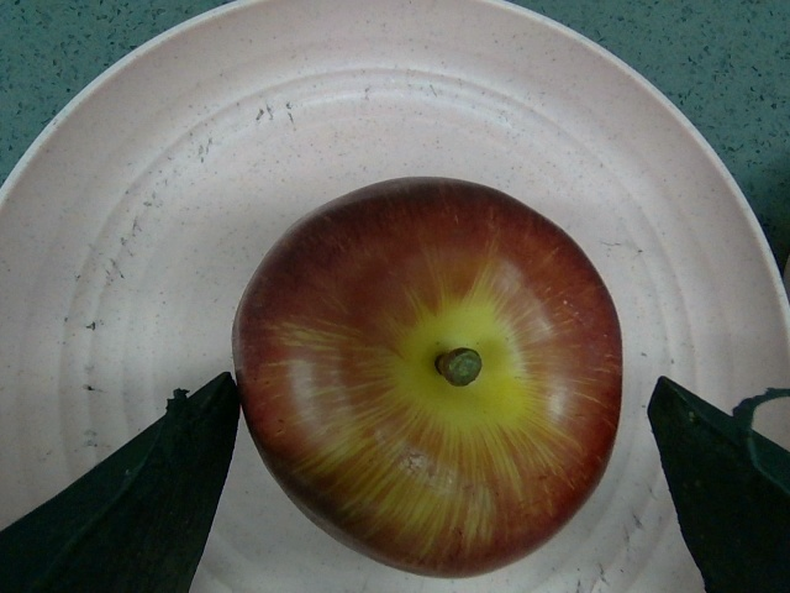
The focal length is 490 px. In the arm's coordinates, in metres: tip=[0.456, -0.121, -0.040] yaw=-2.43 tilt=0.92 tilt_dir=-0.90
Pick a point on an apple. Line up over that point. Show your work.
Apple: pixel (428, 351)
Where the gripper would land: (443, 393)
Error right in the picture ≈ -0.007 m
Error up in the picture ≈ 0.002 m
Picture right, in the arm's axes = (cos(yaw), sin(yaw)) = (cos(-2.43), sin(-2.43)) = (-0.757, -0.653)
Picture up, in the arm's axes = (-sin(yaw), cos(yaw)) = (0.653, -0.757)
Move = error right × picture right + error up × picture up = -0.007 × (-0.757, -0.653) + 0.002 × (0.653, -0.757) = (0.007, 0.003) m
Target = tip + move = (0.456, -0.121) + (0.007, 0.003) = (0.463, -0.118) m
Length of the move = √(0.007² + 0.003²) = 0.008 m
Lined up before the move (within 0.02 m)? 0.008 < 0.02, so yes
